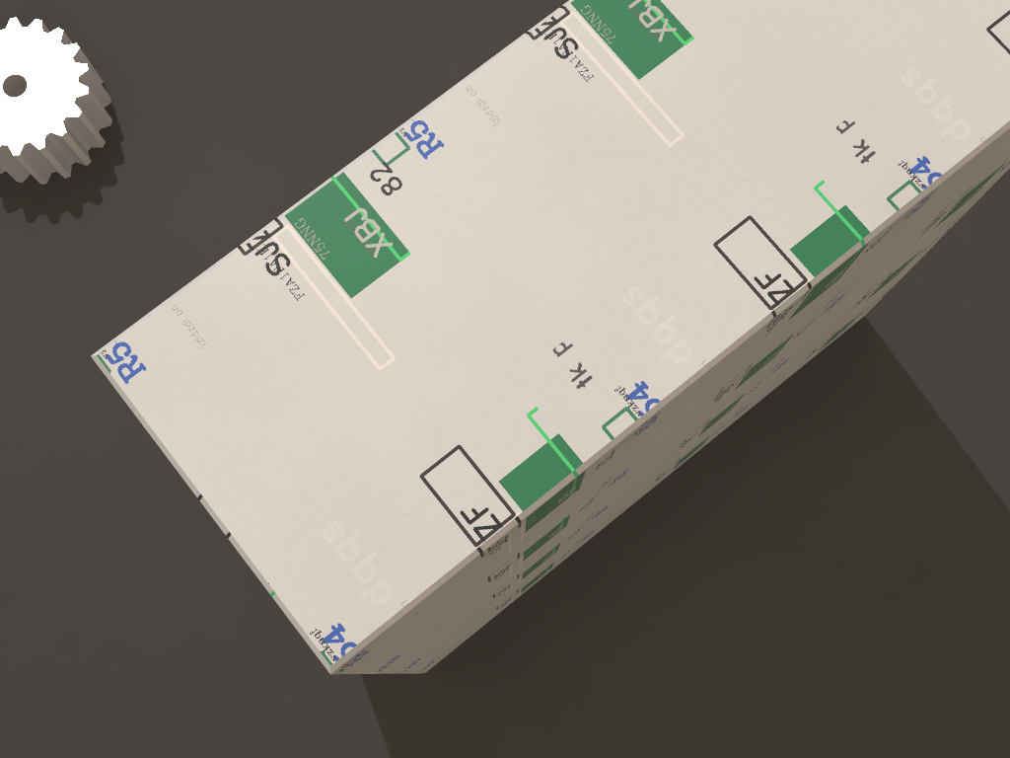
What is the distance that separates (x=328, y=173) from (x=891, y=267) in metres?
0.187

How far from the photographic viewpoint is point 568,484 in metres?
0.190

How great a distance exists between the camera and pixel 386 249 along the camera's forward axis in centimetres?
19.5

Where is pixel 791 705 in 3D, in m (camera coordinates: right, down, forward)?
(0.080, 0.092, 0.373)

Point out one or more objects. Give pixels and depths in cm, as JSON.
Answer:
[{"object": "gear", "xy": [46, 103], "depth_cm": 38.9}]

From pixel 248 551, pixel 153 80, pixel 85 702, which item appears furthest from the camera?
pixel 153 80

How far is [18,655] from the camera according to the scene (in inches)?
14.86

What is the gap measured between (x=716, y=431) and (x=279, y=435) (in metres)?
0.198

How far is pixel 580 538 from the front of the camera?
34.1 centimetres

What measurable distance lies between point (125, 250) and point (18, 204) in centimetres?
3.7

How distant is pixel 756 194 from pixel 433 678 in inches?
8.60

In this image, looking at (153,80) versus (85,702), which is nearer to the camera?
(85,702)

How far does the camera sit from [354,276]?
0.637 feet

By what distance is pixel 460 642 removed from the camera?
1.188 feet

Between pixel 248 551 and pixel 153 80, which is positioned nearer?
pixel 248 551

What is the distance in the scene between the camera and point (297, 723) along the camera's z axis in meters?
0.373

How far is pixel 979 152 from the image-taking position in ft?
0.653

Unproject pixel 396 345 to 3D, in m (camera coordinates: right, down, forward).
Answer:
(-0.016, -0.005, 0.192)
